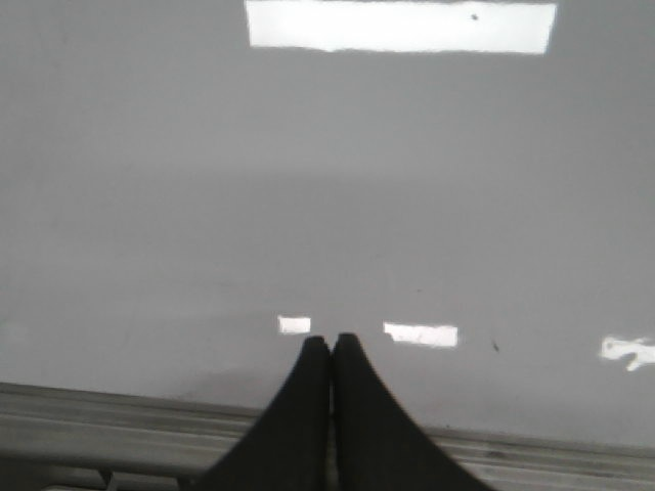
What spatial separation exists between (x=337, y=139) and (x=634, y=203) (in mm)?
106

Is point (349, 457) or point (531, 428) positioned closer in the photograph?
point (349, 457)

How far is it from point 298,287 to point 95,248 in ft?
0.24

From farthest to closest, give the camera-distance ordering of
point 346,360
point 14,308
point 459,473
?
point 14,308 → point 346,360 → point 459,473

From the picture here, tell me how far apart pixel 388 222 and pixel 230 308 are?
64mm

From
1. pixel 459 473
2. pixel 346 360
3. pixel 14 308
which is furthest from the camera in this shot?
pixel 14 308

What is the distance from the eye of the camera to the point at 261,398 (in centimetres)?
17.5

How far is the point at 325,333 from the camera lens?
0.581 feet

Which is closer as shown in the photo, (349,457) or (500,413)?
(349,457)

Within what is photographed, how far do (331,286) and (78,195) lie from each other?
0.10 meters

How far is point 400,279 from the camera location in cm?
17.8

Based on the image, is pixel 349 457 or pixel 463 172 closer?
pixel 349 457

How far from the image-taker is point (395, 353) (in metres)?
0.18

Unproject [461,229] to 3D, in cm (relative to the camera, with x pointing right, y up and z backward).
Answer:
(4.6, 0.2, -17.8)

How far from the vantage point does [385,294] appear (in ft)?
0.58

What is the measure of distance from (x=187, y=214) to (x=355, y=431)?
4.93 inches

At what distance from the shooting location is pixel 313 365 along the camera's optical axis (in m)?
0.10

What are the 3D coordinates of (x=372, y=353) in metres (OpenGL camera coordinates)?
(0.014, -0.042, -0.176)

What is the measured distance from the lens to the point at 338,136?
0.588ft

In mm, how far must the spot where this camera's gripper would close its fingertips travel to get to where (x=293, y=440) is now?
44

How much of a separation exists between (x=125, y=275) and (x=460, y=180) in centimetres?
12.4

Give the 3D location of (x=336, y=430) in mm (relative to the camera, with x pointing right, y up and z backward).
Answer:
(1, -34, -88)

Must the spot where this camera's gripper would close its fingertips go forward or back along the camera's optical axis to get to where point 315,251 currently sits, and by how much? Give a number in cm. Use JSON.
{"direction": "forward", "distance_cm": 6.2}

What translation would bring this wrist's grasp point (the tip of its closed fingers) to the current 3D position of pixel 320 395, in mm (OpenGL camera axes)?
(-3, 4, 31)

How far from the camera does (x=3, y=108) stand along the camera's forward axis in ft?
0.57

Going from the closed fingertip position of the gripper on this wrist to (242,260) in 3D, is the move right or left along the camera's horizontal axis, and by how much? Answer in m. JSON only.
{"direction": "left", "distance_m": 0.033}

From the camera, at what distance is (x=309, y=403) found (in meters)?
0.08
